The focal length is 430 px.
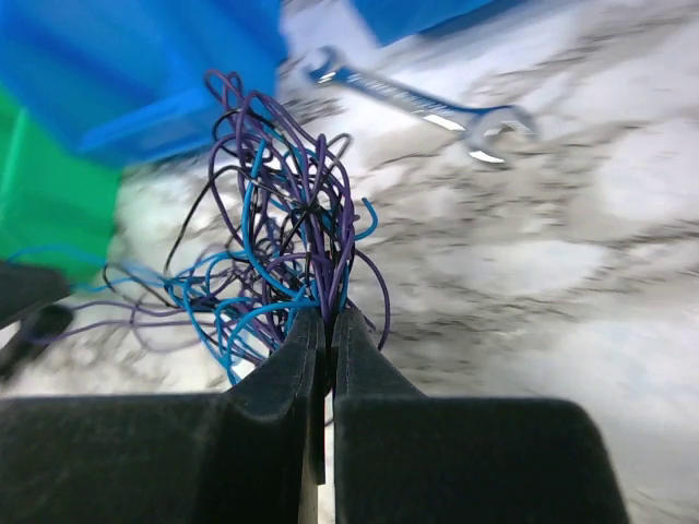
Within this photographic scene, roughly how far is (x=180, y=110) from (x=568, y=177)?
206mm

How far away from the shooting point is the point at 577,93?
19.2 cm

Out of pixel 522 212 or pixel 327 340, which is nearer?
pixel 327 340

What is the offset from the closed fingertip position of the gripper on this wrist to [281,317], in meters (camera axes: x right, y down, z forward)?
(-0.019, -0.001, 0.005)

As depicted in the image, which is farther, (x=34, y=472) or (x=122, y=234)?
(x=122, y=234)

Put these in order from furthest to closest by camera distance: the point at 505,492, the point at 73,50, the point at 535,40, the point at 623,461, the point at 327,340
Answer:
the point at 73,50
the point at 535,40
the point at 623,461
the point at 327,340
the point at 505,492

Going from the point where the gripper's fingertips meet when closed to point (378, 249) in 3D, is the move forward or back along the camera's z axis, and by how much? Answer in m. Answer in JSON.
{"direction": "forward", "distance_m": 0.078}

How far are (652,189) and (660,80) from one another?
4.7 cm

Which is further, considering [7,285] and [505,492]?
[7,285]

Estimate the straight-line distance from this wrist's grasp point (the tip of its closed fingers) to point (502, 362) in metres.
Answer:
0.084

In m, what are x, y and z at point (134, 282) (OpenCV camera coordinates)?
(-0.165, 0.014, 0.323)

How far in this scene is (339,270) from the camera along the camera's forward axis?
5.20 inches

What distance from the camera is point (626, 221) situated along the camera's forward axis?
17.3 centimetres

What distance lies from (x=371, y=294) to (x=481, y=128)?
9.9 cm

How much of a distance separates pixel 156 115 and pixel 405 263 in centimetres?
17.2

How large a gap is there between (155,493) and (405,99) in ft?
0.768

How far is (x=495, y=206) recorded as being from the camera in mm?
201

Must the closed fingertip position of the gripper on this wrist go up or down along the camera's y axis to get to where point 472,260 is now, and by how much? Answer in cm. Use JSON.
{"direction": "up", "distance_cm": 2.2}

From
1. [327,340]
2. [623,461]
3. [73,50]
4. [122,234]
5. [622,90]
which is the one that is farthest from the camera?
[122,234]

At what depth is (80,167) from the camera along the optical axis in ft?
1.058

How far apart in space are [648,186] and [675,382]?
77mm

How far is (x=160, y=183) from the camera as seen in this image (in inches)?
12.98

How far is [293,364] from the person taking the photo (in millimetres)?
94

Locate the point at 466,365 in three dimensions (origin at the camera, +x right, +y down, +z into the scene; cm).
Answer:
(5.2, 4.6, 19.4)

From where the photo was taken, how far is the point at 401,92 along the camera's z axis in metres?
0.236

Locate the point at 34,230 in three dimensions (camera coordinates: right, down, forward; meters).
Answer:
(-0.221, -0.023, 0.295)

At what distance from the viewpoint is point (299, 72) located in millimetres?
278
